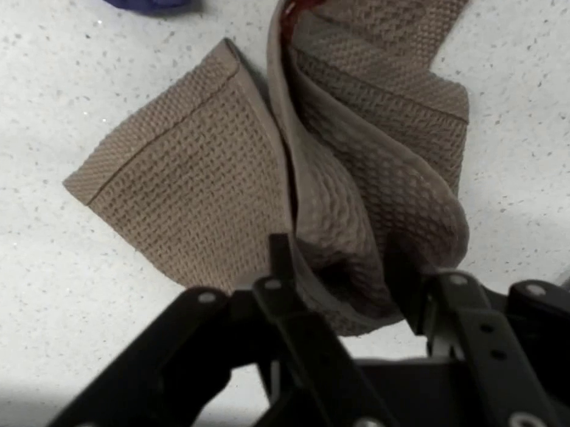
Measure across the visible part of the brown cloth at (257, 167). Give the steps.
Physical size ≈ 19.6 cm
Opposite edges: (81, 167), (460, 167)
Size in pixels = 460 - 81 = 379 px
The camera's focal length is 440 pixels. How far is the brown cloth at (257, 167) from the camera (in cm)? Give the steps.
Depth = focal length * physical size / size in pixels = 440 * 19.6 / 379 = 22.8 cm
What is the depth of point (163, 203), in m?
0.231
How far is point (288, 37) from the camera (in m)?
0.180
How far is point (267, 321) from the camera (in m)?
0.108
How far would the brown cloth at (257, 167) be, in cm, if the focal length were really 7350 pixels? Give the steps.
Depth = focal length * physical size / size in pixels = 7350 * 19.6 / 379 = 380.1 cm
